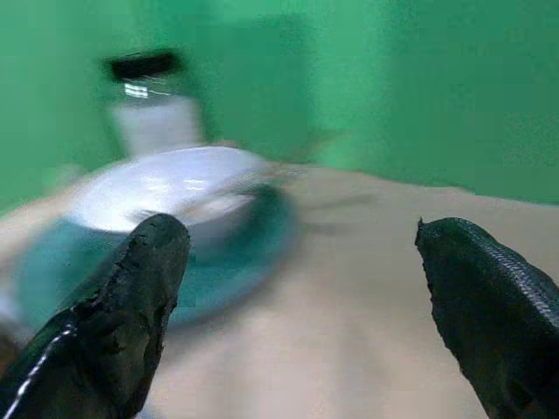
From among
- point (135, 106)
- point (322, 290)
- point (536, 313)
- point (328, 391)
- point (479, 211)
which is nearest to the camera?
point (536, 313)

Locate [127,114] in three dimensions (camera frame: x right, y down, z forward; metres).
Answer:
(-0.195, -0.118, 0.457)

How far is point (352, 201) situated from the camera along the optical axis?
0.37 m

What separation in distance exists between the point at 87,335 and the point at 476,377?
7.7 cm

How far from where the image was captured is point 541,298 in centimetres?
6.2

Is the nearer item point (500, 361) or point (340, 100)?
point (500, 361)

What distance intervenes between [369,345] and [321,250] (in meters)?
0.10

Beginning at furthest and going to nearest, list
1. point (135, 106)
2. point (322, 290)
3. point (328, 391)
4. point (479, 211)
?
1. point (135, 106)
2. point (479, 211)
3. point (322, 290)
4. point (328, 391)

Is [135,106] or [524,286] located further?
[135,106]

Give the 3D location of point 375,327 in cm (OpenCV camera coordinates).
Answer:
(6.2, 7.8, 22.8)

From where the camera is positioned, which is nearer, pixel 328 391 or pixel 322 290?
pixel 328 391

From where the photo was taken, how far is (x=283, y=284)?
267mm

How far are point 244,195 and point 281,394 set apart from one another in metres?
0.14

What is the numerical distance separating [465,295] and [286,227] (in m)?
0.21

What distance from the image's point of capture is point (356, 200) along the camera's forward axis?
1.231 feet

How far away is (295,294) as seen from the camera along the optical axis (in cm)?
25.7

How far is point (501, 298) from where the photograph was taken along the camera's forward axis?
66mm

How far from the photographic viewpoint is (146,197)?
0.34 metres

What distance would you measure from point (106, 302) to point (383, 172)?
38.3cm

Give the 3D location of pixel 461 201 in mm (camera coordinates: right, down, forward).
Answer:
(184, -5, 357)

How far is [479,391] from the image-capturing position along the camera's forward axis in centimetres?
7.4

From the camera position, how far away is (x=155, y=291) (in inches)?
3.06
